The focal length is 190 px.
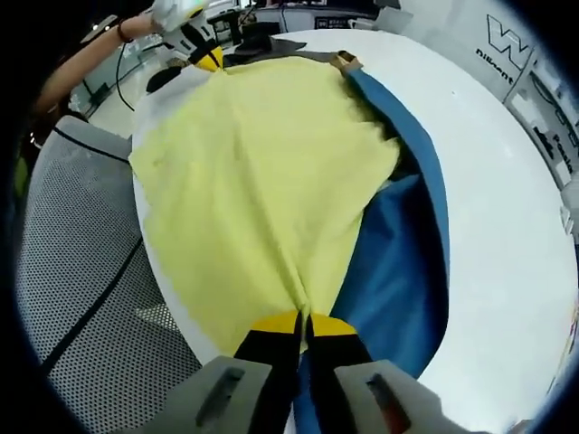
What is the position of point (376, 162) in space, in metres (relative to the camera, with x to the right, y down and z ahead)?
(0.061, -0.051, 0.138)

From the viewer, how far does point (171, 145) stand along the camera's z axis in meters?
0.176

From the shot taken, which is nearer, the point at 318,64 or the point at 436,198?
the point at 436,198

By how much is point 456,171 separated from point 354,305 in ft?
0.631

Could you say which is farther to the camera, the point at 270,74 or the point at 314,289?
the point at 270,74

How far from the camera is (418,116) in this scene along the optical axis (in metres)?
0.192

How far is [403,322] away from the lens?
0.368 feet

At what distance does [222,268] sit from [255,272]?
0.026 m

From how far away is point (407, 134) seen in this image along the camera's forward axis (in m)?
0.140

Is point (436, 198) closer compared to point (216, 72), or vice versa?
point (436, 198)

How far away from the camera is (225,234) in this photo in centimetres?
13.8

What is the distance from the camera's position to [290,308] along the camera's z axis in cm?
11.8

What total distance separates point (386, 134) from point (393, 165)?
0.044m

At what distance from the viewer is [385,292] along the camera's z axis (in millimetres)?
116

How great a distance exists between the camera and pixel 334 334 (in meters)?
0.080

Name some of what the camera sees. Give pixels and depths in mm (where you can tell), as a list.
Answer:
- table (507, 199)
- grey mesh office chair (81, 271)
- garment (262, 181): 149 mm

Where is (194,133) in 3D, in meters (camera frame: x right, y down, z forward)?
(-0.123, -0.108, 0.179)

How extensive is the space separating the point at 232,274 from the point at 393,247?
0.382 feet
